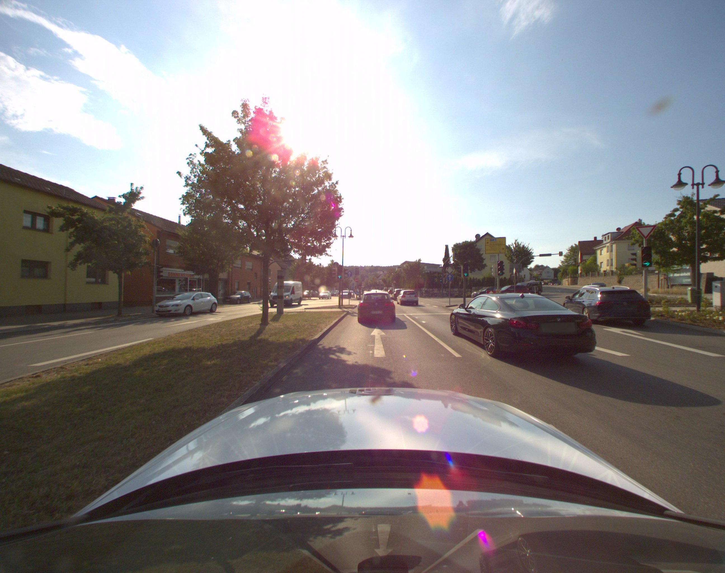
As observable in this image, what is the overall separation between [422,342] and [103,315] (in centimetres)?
1997

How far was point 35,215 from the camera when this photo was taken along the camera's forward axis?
51.4ft

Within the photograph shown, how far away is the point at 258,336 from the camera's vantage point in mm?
8308

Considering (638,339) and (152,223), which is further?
(152,223)

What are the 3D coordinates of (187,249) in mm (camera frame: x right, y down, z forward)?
(-16186, -3166, 24418)

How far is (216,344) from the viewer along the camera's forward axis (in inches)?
279

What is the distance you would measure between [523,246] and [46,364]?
59.8m

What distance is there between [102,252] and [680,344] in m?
24.6

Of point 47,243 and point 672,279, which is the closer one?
point 47,243

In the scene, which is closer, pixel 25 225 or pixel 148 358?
pixel 148 358

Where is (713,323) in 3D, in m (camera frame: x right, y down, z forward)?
(11.23, 1.24, 8.81)

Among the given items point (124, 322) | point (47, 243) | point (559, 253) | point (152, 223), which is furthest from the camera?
point (559, 253)

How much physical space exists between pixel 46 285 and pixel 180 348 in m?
17.4

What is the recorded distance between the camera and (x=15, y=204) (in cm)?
1467

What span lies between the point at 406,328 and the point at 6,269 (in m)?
21.1

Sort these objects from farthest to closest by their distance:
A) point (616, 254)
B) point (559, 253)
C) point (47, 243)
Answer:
point (616, 254) → point (559, 253) → point (47, 243)

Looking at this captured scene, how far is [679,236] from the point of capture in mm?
16723

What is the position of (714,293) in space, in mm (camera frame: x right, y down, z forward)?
(15604, 362, 12199)

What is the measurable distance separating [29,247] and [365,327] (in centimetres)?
1982

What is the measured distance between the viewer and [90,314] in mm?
16765

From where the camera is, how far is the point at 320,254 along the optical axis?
33.8 ft

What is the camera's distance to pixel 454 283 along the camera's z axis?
49.4 meters

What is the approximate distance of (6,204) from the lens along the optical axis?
14.3m
